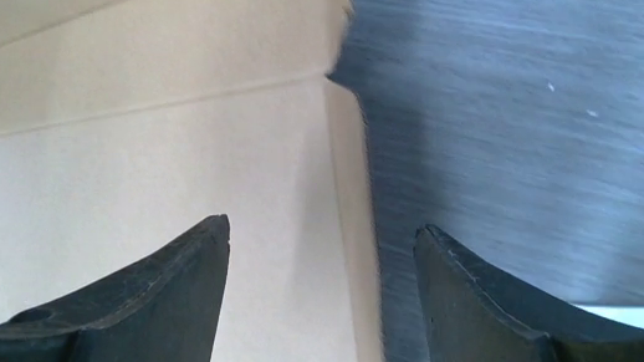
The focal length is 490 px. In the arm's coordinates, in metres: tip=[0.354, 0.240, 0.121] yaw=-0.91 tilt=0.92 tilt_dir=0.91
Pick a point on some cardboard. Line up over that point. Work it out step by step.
Cardboard: at (157, 18)
Going straight down, the gripper lands at: (386, 209)
Offset right in the image: about -0.116 m
Offset up in the image: about 0.099 m
Image right, in the arm's axes = (cos(yaw), sin(yaw)) = (cos(-0.91), sin(-0.91)) = (0.614, -0.790)
Image up, in the arm's axes = (-sin(yaw), cos(yaw)) = (0.790, 0.614)
Move = offset right * image right + offset up * image up = -0.116 * (0.614, -0.790) + 0.099 * (0.790, 0.614) = (0.007, 0.152) m
Goal = tip + move = (0.354, 0.240) + (0.007, 0.152) = (0.361, 0.392) m
Length of the move = sqrt(0.007^2 + 0.152^2) = 0.152 m
Lined up already (within 0.02 m)? 0.152 >= 0.02, so no
